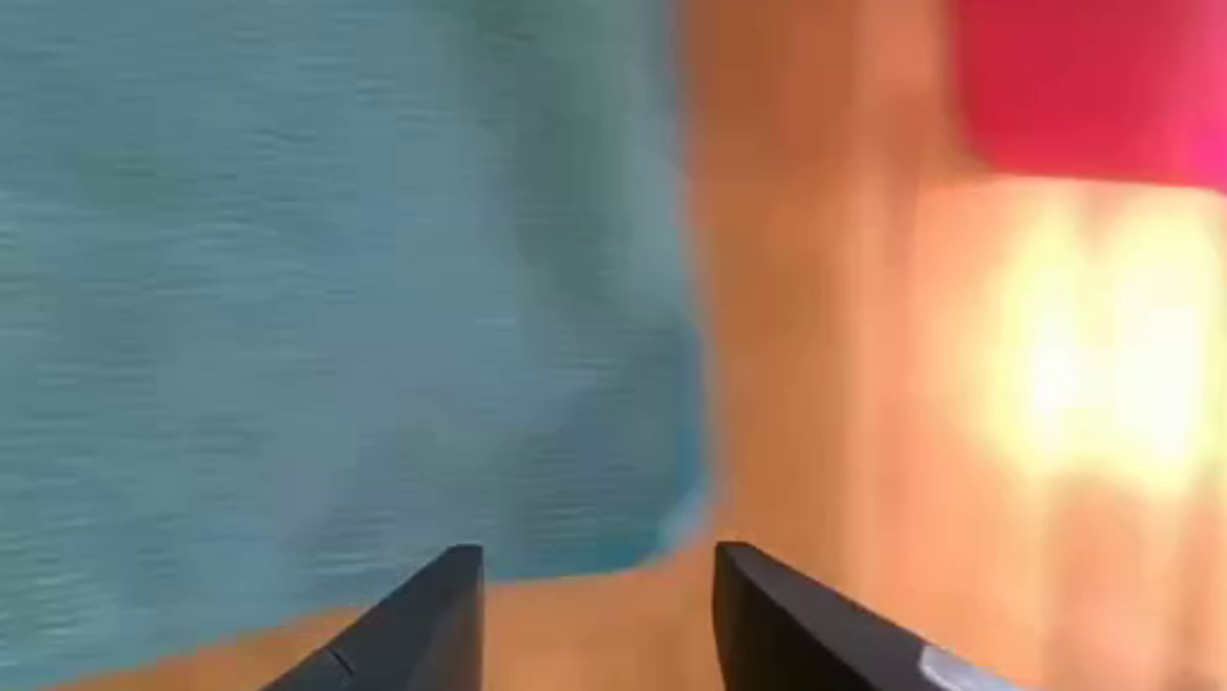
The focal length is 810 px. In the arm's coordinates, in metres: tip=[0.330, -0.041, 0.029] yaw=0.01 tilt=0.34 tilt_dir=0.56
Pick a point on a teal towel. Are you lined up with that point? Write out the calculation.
Teal towel: at (208, 320)
Spot straight below the gripper: (521, 501)
Gap right in the image ≈ -0.051 m
Gap up in the image ≈ 0.033 m
Image right, in the arm's axes = (cos(yaw), sin(yaw)) = (cos(0.01), sin(0.01)) = (1.000, 0.010)
Image up, in the arm's axes = (-sin(yaw), cos(yaw)) = (-0.010, 1.000)
Move = gap right × image right + gap up × image up = -0.051 × (1.000, 0.010) + 0.033 × (-0.010, 1.000) = (-0.051, 0.032) m
Goal = tip + move = (0.330, -0.041) + (-0.051, 0.032) = (0.279, -0.009) m
Length of the move = √((-0.051)² + 0.032²) = 0.060 m
Lined up (within 0.02 m)? 0.060 ≥ 0.02, so no
